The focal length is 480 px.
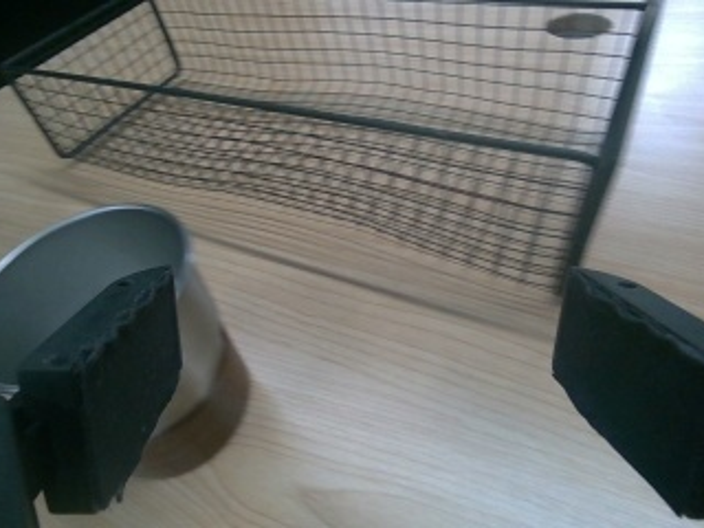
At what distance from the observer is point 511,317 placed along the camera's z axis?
219 mm

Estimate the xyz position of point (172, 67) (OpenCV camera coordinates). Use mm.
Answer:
(-180, -198, 468)

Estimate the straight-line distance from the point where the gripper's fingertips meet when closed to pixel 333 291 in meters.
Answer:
0.13

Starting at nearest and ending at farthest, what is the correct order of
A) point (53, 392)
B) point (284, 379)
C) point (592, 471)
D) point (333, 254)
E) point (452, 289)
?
point (53, 392) < point (592, 471) < point (284, 379) < point (452, 289) < point (333, 254)

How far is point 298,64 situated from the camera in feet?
1.40

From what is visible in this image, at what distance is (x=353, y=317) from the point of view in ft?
0.76

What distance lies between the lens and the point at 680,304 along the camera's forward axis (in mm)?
213

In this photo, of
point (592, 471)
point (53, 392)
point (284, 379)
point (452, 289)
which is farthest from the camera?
point (452, 289)

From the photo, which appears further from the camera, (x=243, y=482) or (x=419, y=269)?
(x=419, y=269)

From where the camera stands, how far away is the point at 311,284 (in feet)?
0.81

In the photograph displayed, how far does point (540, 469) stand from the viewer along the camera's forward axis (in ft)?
0.57

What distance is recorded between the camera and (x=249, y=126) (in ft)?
1.20

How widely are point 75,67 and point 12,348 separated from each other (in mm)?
479

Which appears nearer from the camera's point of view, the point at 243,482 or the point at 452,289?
the point at 243,482

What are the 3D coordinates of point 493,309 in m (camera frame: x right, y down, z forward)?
(0.065, 0.021, 0.224)

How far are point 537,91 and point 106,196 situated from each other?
314mm

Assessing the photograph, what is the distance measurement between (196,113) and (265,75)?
0.07 metres

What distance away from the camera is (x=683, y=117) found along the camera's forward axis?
300 millimetres

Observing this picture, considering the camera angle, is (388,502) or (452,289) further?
(452,289)

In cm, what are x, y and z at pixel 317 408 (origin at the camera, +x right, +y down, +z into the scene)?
(-1.5, 6.1, 20.1)

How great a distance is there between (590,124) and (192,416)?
0.946 feet

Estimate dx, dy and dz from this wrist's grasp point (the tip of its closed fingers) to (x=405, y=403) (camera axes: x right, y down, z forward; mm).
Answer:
(20, 51, 85)

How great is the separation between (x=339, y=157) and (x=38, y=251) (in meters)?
0.20

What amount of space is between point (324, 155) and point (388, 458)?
0.21m

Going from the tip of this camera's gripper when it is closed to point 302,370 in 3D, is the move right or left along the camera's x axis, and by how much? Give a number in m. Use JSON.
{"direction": "left", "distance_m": 0.025}

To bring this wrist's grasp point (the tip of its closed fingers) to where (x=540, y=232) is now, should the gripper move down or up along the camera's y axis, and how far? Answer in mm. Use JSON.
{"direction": "up", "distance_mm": 23}

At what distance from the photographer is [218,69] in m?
0.45
